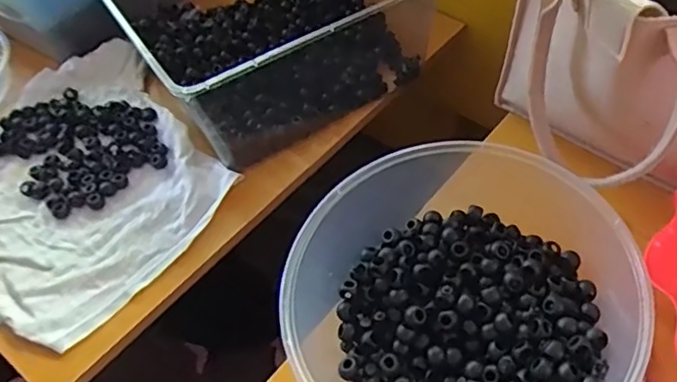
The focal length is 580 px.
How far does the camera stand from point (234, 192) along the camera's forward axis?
61.3 centimetres

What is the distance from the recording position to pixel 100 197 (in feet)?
2.08

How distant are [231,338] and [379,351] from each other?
58.3 cm

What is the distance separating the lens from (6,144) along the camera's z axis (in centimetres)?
69.3

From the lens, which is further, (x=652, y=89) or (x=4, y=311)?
(x=4, y=311)

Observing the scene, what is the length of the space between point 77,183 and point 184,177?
0.11 metres

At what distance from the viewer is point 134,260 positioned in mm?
586

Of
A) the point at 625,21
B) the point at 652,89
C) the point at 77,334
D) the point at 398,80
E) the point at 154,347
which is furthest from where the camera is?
the point at 154,347

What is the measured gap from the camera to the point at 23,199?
25.79 inches

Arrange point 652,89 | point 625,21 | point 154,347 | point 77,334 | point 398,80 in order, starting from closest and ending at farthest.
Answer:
point 625,21 → point 652,89 → point 77,334 → point 398,80 → point 154,347

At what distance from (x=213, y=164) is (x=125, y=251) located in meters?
0.12

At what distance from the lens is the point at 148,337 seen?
85.2cm

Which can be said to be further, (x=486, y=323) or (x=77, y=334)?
(x=77, y=334)

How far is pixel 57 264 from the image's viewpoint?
0.59 meters

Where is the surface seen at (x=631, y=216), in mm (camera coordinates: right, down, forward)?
(261, 23, 488)

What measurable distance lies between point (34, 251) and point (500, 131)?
462 mm

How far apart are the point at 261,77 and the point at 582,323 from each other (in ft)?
1.42

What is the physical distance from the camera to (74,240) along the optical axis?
24.00 inches

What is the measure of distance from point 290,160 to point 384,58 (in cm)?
18.2

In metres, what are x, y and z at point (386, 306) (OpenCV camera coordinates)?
(0.038, 0.085, 0.443)

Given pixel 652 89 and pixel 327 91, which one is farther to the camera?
pixel 327 91

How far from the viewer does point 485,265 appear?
42.4 cm

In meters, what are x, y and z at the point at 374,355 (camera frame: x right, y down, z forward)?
(0.029, 0.118, 0.435)
